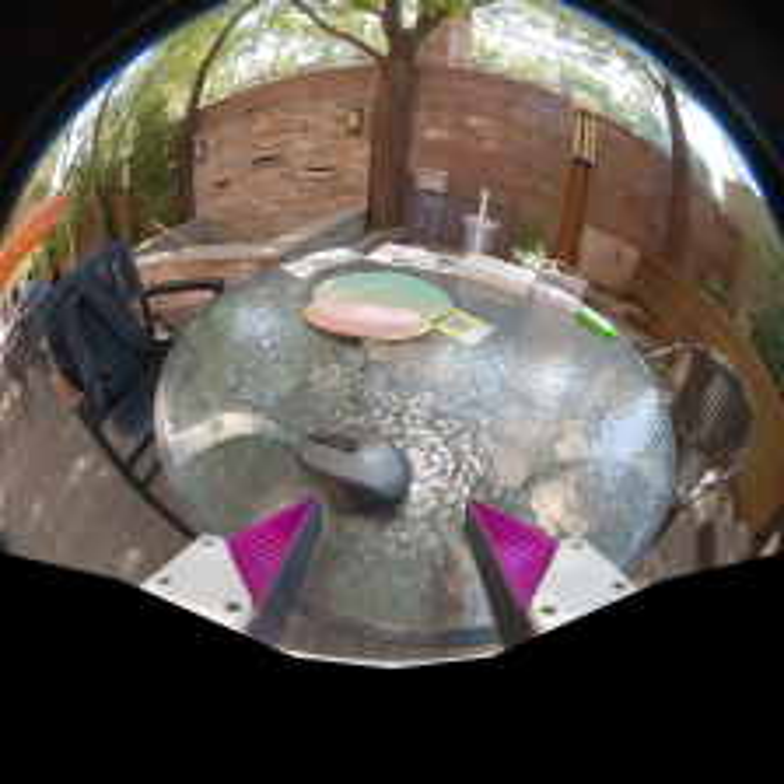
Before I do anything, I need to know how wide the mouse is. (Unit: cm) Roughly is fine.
6
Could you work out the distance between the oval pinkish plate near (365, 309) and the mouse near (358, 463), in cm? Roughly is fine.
24
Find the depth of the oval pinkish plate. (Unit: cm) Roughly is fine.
39
